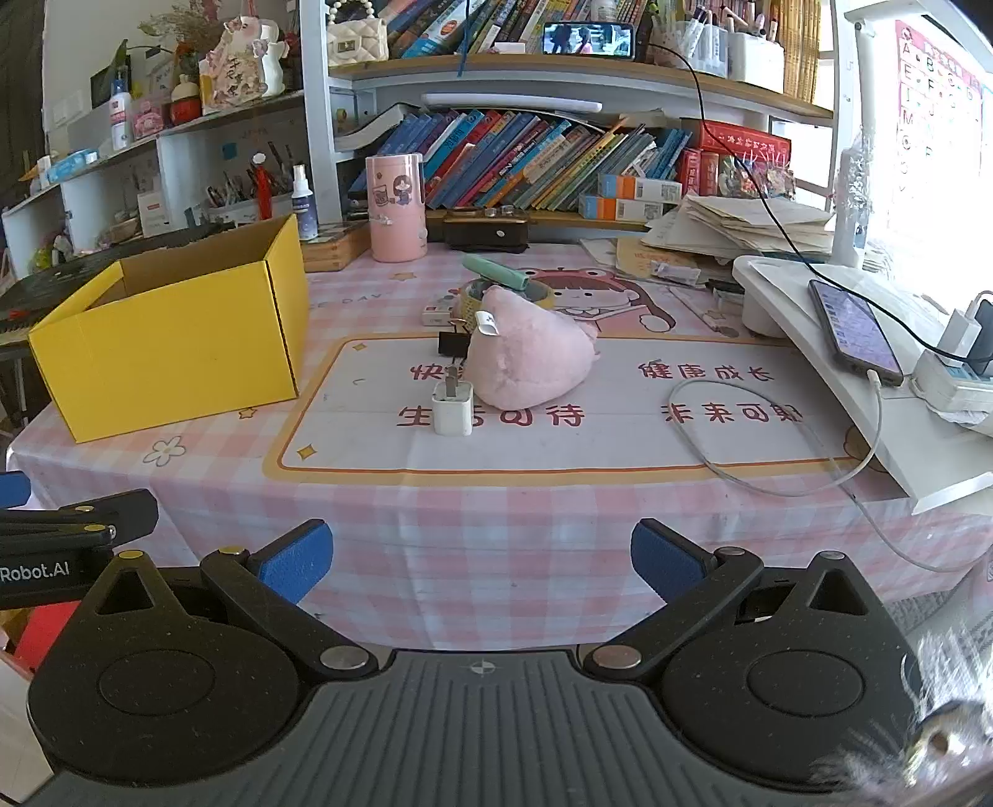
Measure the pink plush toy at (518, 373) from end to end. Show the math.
True span ~ 7.6 cm
Edges: (502, 410), (547, 309)
Apparent span = sqrt((547 - 502)**2 + (410 - 309)**2) = 111 px
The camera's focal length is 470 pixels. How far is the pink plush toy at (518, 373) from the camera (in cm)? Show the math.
Distance = focal length * true span / apparent span = 470 * 7.6 / 111 = 32.2 cm
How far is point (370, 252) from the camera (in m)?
0.703
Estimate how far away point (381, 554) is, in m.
0.284
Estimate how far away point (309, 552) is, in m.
0.107
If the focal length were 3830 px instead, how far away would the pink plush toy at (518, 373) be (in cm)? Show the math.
Distance = focal length * true span / apparent span = 3830 * 7.6 / 111 = 262.2 cm
